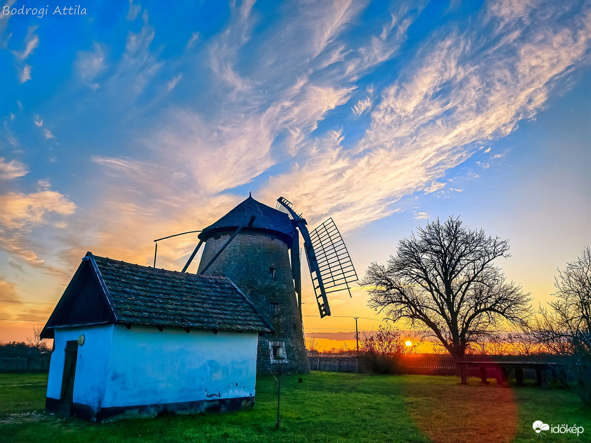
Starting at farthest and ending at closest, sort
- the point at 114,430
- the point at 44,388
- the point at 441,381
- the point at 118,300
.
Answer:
1. the point at 441,381
2. the point at 44,388
3. the point at 118,300
4. the point at 114,430

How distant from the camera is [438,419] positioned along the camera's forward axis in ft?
37.3

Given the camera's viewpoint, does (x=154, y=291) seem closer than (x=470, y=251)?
Yes

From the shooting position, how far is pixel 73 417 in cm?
1106

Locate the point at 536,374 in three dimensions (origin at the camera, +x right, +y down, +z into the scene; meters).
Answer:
(13.11, 8.31, 21.09)

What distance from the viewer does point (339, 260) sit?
88.8 ft

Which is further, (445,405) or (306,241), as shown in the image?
(306,241)

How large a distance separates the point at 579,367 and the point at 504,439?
6.50 m

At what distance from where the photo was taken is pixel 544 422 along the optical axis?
421 inches

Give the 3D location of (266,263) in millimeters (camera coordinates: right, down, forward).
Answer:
(-1890, 2750, 25406)

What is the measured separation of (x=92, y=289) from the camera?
40.1 ft

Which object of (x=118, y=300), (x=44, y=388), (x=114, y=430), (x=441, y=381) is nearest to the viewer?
(x=114, y=430)

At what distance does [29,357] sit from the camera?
2755 cm

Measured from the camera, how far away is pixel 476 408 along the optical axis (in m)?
13.2

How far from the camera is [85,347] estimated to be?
1162 cm

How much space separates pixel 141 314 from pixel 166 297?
164cm

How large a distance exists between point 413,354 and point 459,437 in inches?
911

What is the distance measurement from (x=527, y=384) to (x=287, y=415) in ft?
51.9

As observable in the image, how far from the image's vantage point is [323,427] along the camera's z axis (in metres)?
10.3

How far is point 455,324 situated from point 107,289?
2366cm

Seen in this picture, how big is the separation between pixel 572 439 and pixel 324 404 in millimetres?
7584

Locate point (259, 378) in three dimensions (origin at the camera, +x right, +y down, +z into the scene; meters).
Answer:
(-2.05, 8.84, 21.80)

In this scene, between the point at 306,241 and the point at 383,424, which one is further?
the point at 306,241
